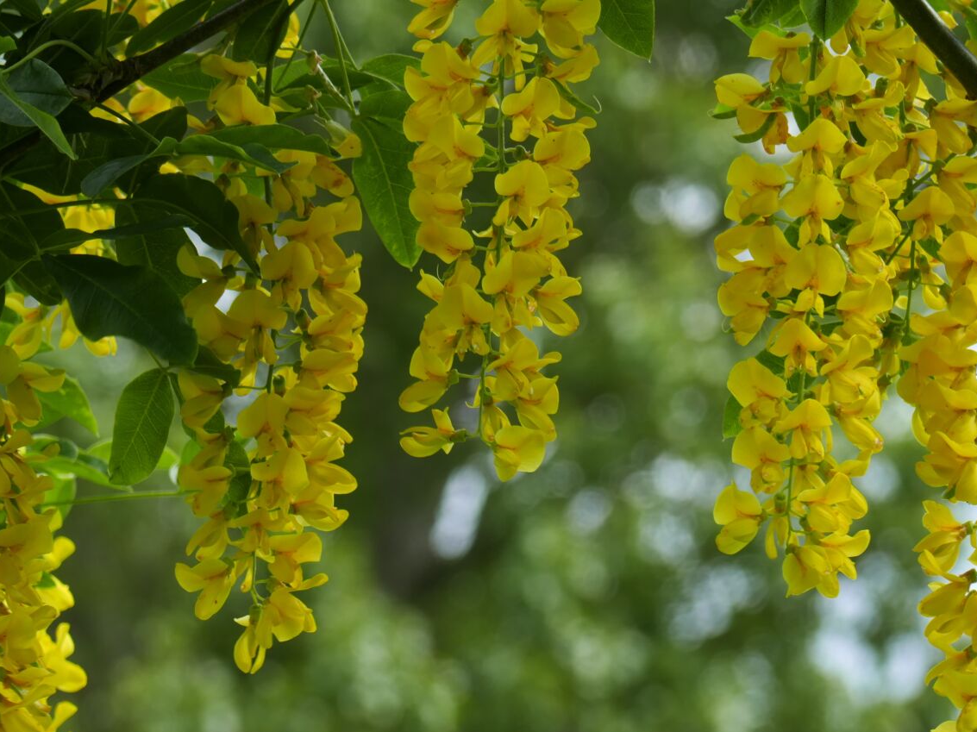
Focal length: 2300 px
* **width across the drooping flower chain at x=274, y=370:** 5.9 cm
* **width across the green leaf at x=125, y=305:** 2.7 cm
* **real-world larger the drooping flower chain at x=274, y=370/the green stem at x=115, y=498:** the drooping flower chain
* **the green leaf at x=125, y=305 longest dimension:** 6.0 cm
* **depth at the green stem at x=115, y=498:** 95.4 cm
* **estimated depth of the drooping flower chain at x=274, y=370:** 80.0 cm
